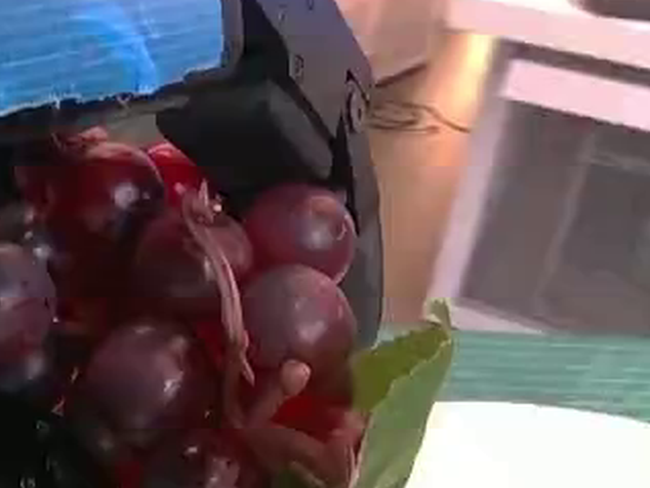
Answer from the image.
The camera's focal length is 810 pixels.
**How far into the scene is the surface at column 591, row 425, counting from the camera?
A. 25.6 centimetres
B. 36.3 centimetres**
B. 36.3 centimetres

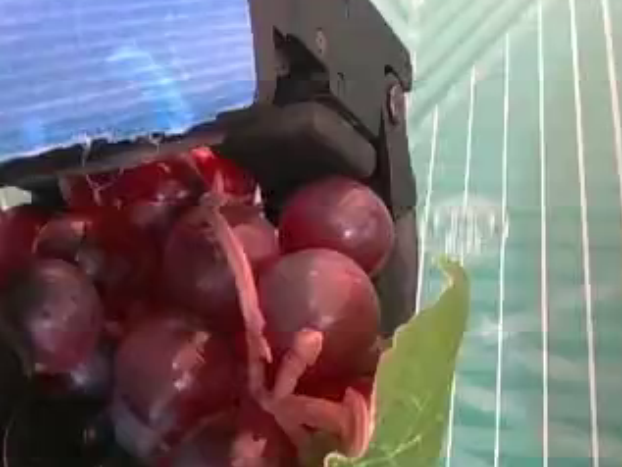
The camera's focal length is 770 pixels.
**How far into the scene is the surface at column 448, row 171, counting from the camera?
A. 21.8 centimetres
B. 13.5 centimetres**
A. 21.8 centimetres

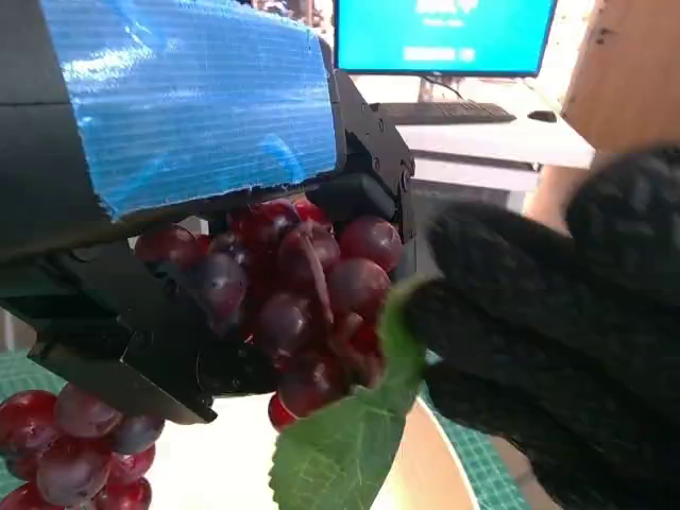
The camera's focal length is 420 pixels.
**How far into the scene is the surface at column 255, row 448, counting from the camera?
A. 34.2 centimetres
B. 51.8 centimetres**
A. 34.2 centimetres

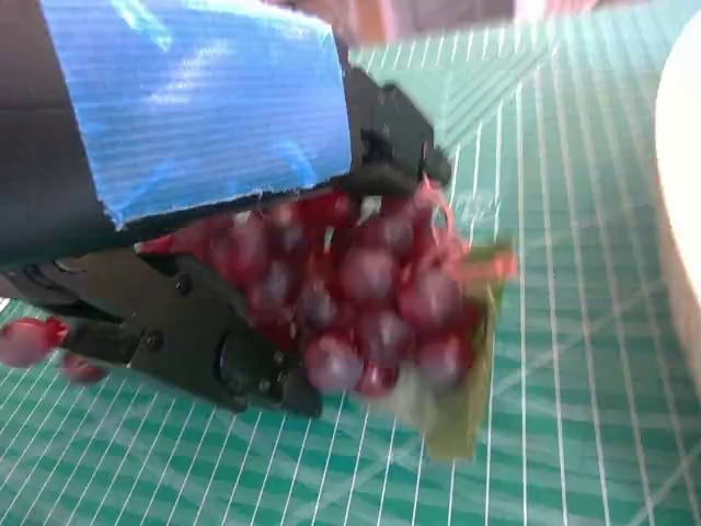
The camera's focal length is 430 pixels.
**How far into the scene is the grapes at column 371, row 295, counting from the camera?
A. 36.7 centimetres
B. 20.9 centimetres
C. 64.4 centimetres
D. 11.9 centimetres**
D. 11.9 centimetres

